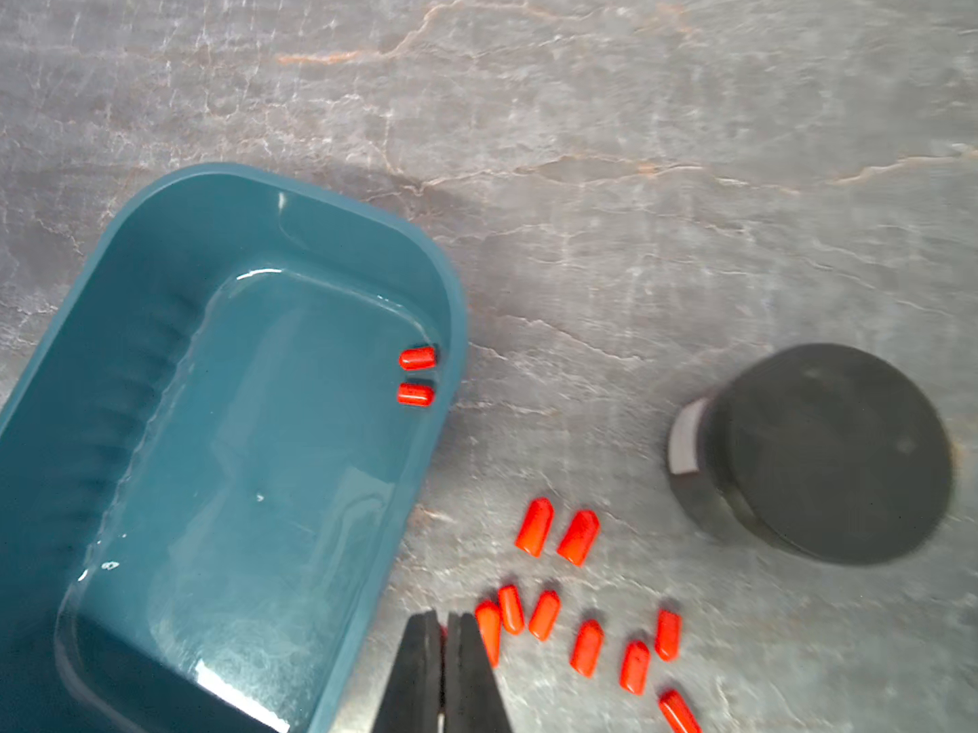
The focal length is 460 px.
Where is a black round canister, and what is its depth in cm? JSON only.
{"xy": [808, 460], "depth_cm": 15.0}
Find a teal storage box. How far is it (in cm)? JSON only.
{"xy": [135, 612], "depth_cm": 22.0}
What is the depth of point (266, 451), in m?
0.23
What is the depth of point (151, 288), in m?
0.22
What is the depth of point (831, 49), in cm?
24.9
